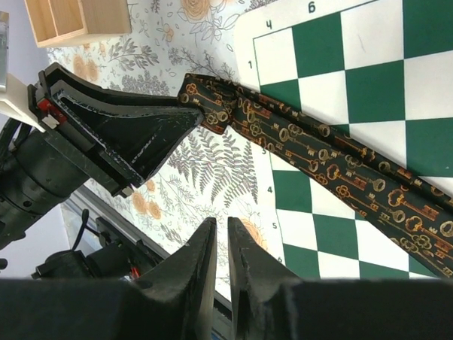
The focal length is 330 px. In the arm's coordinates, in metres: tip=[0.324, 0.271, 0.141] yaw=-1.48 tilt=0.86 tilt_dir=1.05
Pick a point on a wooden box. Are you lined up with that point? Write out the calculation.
Wooden box: pixel (71, 22)
Going straight down, the gripper lands at: (342, 157)
Error right in the picture ≈ -0.345 m
Error up in the picture ≈ 0.099 m
Picture right, in the arm's axes = (cos(yaw), sin(yaw)) = (cos(-1.48), sin(-1.48)) = (0.091, -0.996)
Picture up, in the arm's axes = (-sin(yaw), cos(yaw)) = (0.996, 0.091)
Move = error right × picture right + error up × picture up = -0.345 × (0.091, -0.996) + 0.099 × (0.996, 0.091) = (0.067, 0.353) m
Goal = tip + move = (0.324, 0.271) + (0.067, 0.353) = (0.391, 0.624) m
Distance to move = √(0.067² + 0.353²) = 0.359 m
Lined up (within 0.02 m)? 0.359 ≥ 0.02, so no
